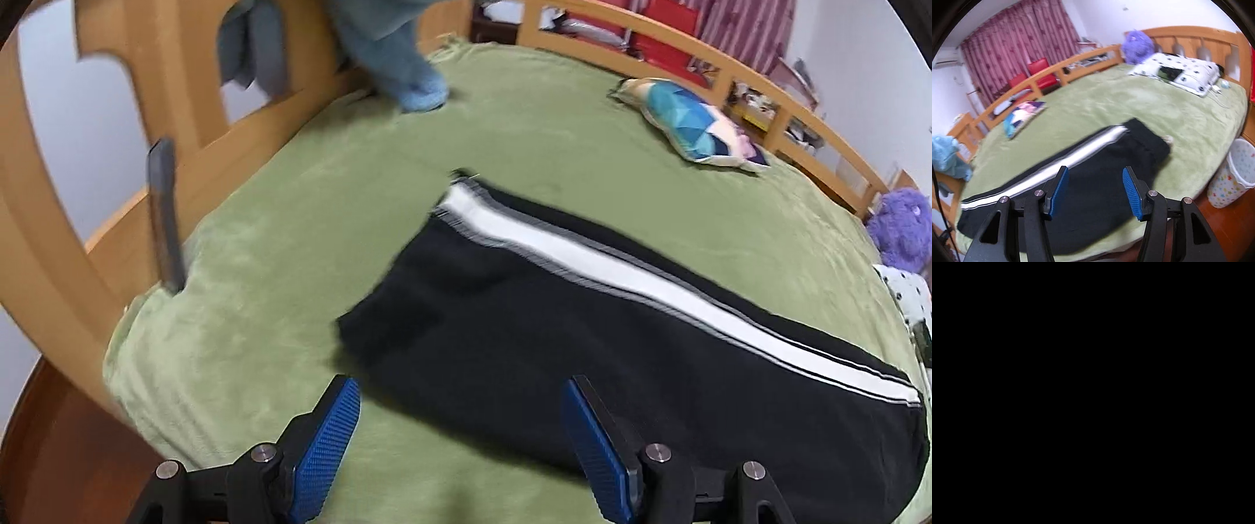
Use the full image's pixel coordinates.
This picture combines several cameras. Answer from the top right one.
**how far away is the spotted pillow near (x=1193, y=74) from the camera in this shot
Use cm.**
43.4cm.

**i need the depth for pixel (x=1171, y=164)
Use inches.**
10.1in.

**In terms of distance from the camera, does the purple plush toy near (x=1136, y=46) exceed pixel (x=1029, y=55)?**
No.

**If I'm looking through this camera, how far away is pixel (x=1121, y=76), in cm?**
91.3cm.

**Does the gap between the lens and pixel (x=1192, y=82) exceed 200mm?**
Yes.

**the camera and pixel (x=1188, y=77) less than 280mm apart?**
No.

